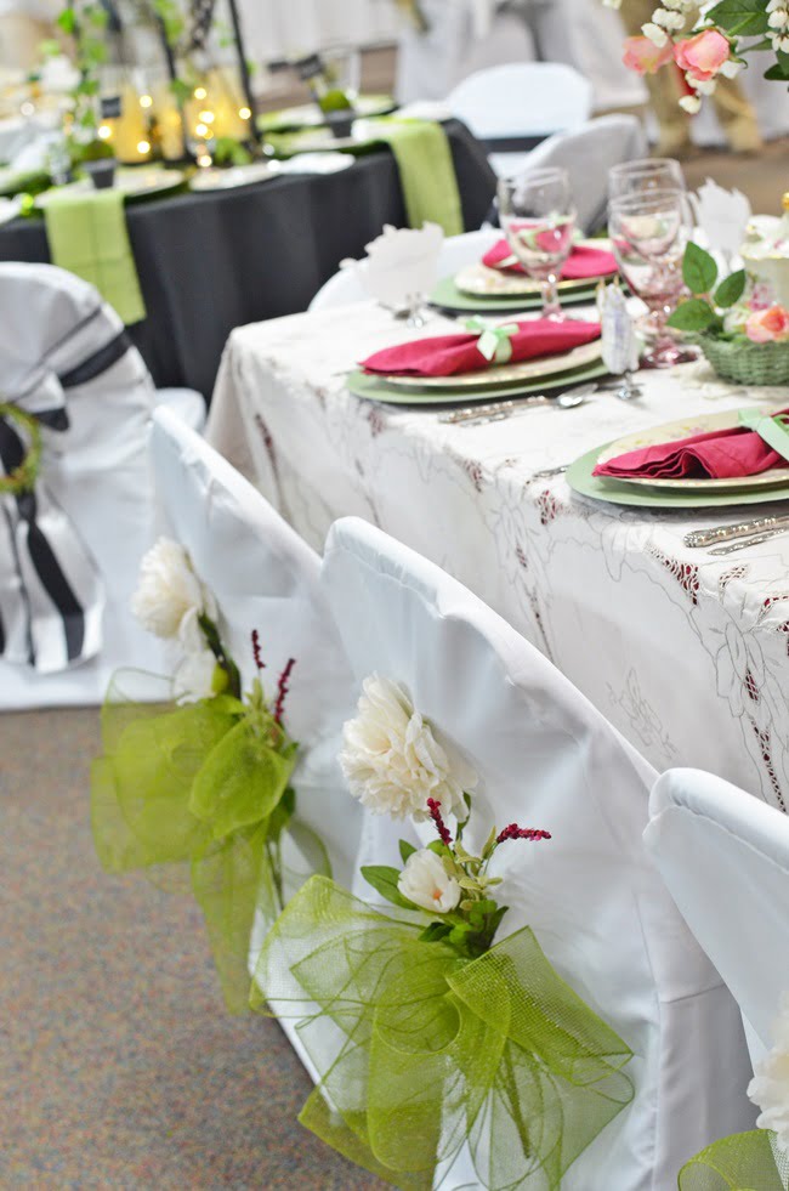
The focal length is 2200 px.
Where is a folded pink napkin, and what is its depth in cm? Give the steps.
Position in the image: (470, 352)
Opposite edges: (363, 367), (599, 330)
Apparent size = √((599 - 363)² + (367 - 330)²) = 239 px
Physical size ≈ 29.0 cm
Distance from the camera = focal length × physical size / apparent size = 2200 × 29.0 / 239 = 266.9 cm
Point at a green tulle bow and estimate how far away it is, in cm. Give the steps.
Position in the image: (438, 1048)
Opposite edges: (264, 950), (599, 1132)
Apparent size = √((599 - 264)² + (1132 - 950)²) = 381 px
Physical size ≈ 35.8 cm
Distance from the camera = focal length × physical size / apparent size = 2200 × 35.8 / 381 = 206.7 cm
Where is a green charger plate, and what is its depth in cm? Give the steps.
Position in the image: (467, 397)
Opposite edges: (353, 395), (606, 373)
Apparent size = √((606 - 353)² + (395 - 373)²) = 254 px
Physical size ≈ 30.3 cm
Distance from the camera = focal length × physical size / apparent size = 2200 × 30.3 / 254 = 262.4 cm
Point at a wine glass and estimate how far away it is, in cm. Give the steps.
Position in the image: (653, 262)
Opposite edges: (646, 192), (665, 367)
Apparent size = √((665 - 646)² + (367 - 192)²) = 176 px
Physical size ≈ 21.2 cm
Distance from the camera = focal length × physical size / apparent size = 2200 × 21.2 / 176 = 265.0 cm
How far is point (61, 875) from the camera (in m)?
3.535
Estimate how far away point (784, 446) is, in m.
2.154
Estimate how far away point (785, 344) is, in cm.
242.0
